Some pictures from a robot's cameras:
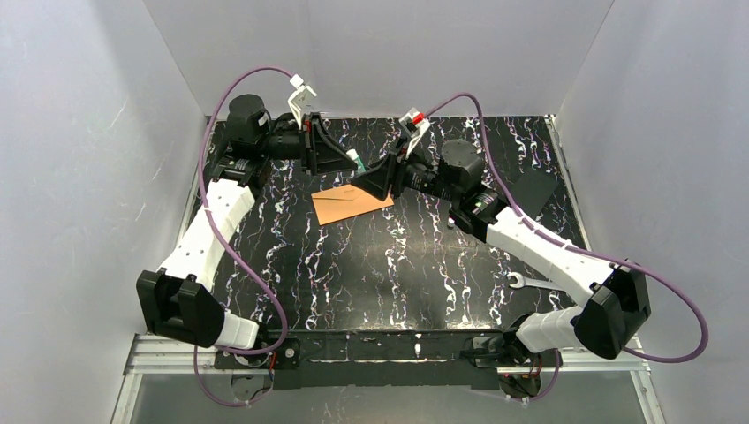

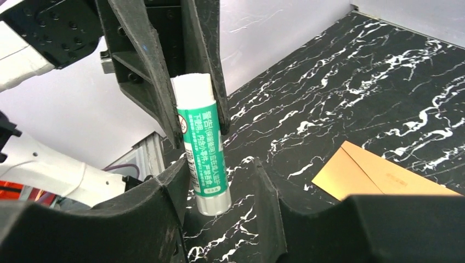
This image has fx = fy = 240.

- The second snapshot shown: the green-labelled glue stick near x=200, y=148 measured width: 1.9 cm
